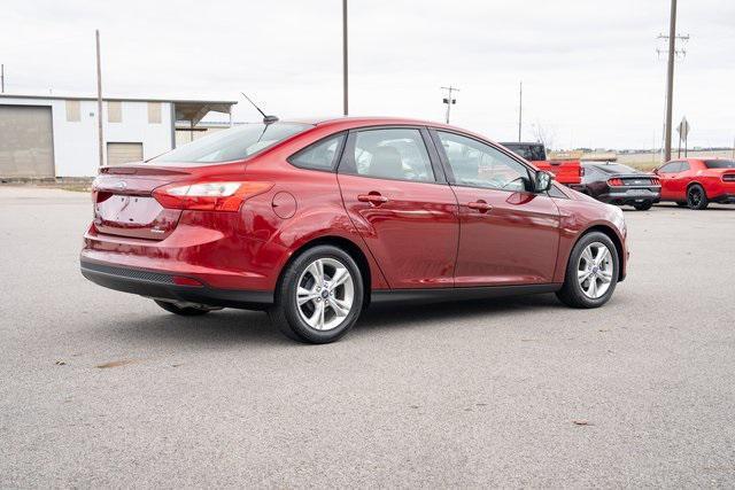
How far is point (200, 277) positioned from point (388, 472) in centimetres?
250

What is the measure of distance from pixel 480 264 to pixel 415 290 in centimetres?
73

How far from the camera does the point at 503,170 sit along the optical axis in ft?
25.0

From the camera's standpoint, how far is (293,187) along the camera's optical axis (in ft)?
20.2

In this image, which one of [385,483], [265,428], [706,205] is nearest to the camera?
[385,483]

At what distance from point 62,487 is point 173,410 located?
3.66ft

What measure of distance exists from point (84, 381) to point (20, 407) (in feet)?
1.98

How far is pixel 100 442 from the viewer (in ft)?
13.5

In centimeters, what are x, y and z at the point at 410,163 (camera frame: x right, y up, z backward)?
(32, 61, -695)

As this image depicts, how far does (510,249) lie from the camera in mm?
7484

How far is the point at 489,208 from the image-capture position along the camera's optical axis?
7.29 metres

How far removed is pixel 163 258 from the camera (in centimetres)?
595

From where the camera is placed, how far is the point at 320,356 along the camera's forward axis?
5996mm

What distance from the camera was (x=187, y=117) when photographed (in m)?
72.0

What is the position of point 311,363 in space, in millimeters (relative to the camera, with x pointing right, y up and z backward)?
(-346, -735, -5781)

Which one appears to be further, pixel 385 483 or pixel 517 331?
pixel 517 331

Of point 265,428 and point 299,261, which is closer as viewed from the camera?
point 265,428

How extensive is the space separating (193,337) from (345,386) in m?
1.82

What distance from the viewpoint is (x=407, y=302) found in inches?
269

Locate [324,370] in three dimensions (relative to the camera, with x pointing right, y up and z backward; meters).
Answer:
(-0.26, -0.75, -5.60)

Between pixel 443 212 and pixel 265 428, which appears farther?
pixel 443 212

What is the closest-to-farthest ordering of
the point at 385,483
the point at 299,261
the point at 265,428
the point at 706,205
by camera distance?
the point at 385,483 → the point at 265,428 → the point at 299,261 → the point at 706,205

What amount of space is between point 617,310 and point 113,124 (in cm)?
5356
